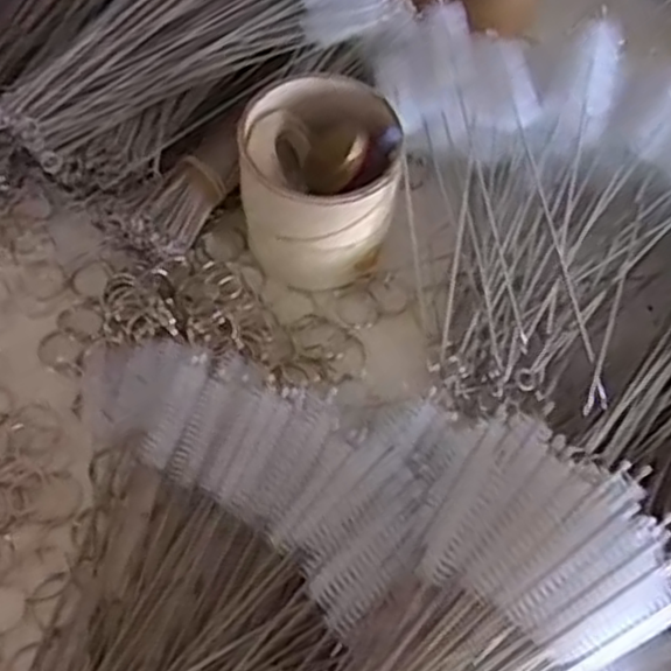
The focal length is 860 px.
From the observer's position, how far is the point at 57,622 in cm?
37.7

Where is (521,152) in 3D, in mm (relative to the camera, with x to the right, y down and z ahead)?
(97, -96, 453)

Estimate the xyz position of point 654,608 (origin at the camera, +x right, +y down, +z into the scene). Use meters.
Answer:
(0.116, 0.100, 0.317)

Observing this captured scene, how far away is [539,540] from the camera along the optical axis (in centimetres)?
29.1

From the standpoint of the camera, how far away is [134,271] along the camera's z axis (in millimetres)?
457

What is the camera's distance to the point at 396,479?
35.2 centimetres

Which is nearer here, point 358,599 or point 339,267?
point 358,599

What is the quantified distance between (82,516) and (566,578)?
222 millimetres

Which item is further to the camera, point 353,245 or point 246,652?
point 353,245

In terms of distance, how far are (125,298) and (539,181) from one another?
0.735 feet

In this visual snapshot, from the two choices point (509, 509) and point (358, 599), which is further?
point (358, 599)

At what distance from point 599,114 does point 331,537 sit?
0.25 metres

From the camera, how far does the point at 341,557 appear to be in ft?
1.09

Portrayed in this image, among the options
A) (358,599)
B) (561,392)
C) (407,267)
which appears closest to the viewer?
(358,599)

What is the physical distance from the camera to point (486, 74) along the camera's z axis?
44.7cm

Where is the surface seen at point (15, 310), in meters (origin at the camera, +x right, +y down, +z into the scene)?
(-0.170, -0.013, 0.453)

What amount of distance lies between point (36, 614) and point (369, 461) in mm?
165

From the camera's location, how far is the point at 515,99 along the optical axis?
0.44 metres

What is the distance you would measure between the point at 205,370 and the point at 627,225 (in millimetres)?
225

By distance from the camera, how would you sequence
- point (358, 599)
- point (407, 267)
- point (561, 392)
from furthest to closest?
point (407, 267), point (561, 392), point (358, 599)

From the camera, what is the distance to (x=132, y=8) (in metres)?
0.46

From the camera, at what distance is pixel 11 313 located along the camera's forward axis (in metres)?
0.45

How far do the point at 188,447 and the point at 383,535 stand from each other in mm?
109
